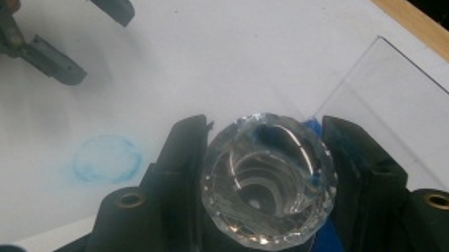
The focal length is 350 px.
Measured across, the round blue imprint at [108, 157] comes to 48 millimeters.
